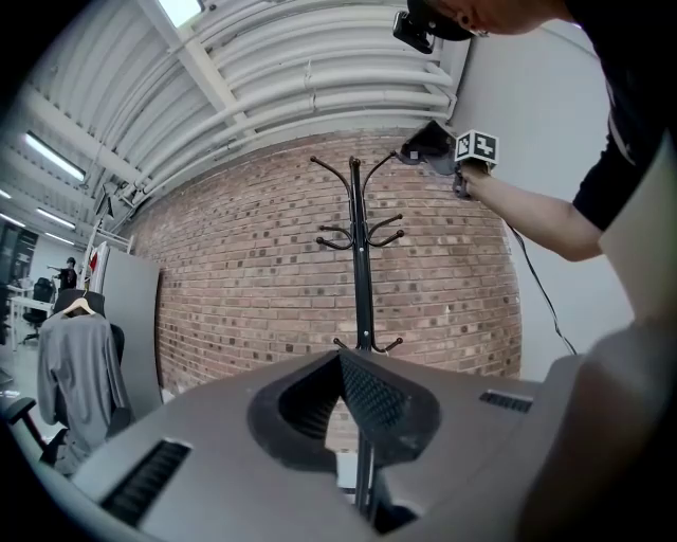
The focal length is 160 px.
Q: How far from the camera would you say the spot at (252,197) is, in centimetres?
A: Roughly 103.8cm
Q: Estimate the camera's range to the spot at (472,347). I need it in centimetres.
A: Roughly 65.2cm
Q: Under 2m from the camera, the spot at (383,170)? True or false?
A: True
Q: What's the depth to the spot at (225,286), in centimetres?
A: Roughly 90.1cm
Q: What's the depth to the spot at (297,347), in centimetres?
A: Roughly 76.6cm
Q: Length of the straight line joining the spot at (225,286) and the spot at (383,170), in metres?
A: Roughly 1.286m
